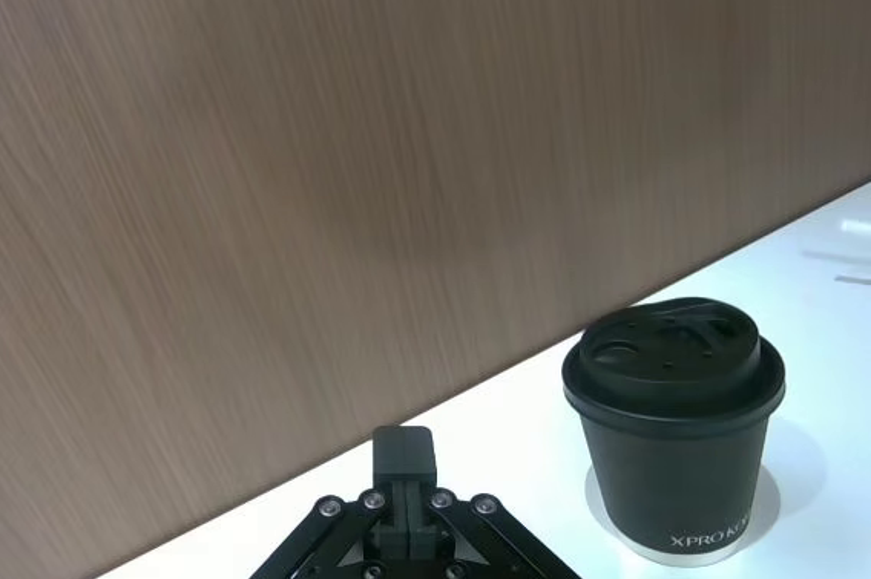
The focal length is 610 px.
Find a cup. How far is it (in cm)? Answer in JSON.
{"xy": [672, 426], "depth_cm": 23.1}
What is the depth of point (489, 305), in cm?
44.7
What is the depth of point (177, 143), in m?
0.325
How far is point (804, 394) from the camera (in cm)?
36.0
